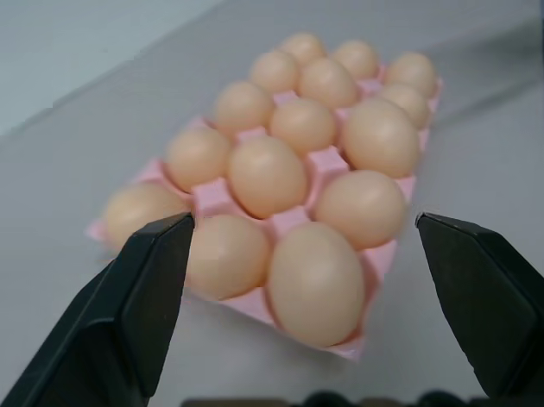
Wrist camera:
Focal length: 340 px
Query: depth check: the point at column 253, row 241 beyond the point at column 168, row 280? Yes or no?
Result: yes
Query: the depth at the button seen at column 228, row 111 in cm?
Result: I can't tell, because I don't see any button.
Query: the depth at the carton seen at column 357, row 346 in cm?
Result: About 12.5 cm from the camera.
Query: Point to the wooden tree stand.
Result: I don't see the wooden tree stand anywhere in the frame.
